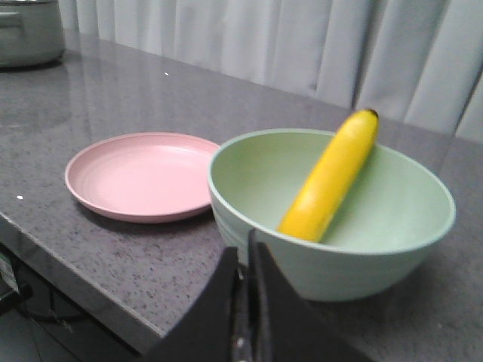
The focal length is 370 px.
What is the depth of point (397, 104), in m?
0.740
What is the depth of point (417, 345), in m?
0.293
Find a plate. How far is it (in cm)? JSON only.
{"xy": [139, 174], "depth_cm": 47.8}
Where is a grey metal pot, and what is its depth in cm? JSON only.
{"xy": [26, 31], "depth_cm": 77.8}
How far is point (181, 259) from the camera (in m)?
0.358
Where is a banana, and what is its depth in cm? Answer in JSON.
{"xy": [330, 177], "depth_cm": 35.5}
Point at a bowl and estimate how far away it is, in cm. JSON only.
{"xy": [377, 256], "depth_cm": 23.1}
